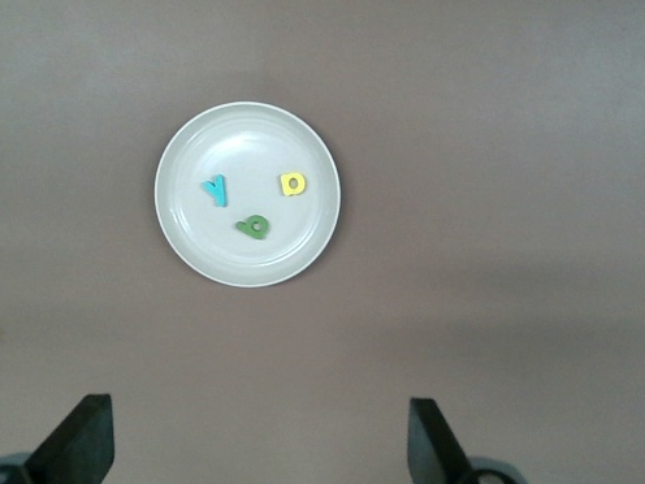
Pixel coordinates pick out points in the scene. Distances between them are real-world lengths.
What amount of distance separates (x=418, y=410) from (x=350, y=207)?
1.400ft

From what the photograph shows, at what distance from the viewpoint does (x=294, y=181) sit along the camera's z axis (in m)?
0.545

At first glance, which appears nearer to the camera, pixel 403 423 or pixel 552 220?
pixel 552 220

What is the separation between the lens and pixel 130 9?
1.694ft

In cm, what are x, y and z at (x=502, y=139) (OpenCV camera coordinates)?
(19.5, -11.1, 55.0)

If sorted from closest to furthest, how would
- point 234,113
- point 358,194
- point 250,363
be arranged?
point 234,113, point 358,194, point 250,363

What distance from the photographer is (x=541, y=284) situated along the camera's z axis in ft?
1.905

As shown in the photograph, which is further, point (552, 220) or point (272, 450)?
point (272, 450)

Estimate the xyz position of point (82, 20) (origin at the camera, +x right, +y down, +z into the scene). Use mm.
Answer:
(-257, -238, 517)

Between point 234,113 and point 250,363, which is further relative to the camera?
point 250,363

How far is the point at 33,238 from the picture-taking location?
563 mm

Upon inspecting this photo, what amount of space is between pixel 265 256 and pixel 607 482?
1.615 ft

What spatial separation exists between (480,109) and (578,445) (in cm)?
41.4

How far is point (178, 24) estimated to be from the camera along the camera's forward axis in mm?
520

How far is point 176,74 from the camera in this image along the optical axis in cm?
53.0

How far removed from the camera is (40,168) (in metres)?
0.547

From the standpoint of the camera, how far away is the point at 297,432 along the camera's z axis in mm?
611

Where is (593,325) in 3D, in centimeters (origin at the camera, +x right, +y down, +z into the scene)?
(31.0, 9.6, 59.0)

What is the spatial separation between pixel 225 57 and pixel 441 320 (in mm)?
378

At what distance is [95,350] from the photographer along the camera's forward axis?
590 mm

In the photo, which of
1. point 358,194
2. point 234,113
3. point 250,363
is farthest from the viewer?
point 250,363

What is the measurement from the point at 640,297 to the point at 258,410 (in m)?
0.459

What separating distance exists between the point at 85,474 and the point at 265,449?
0.523 meters
